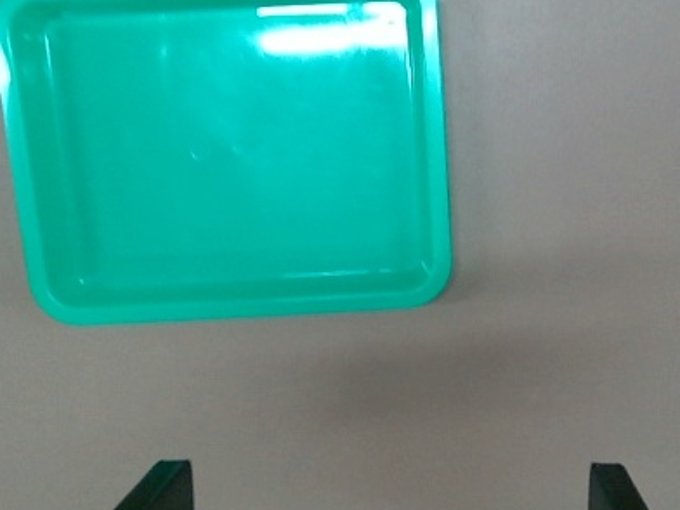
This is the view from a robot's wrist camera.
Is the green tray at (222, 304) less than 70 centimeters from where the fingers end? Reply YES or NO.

YES

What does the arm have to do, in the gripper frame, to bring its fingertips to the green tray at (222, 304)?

left by 15.8 centimeters / down by 3.3 centimeters / forward by 36.3 centimeters

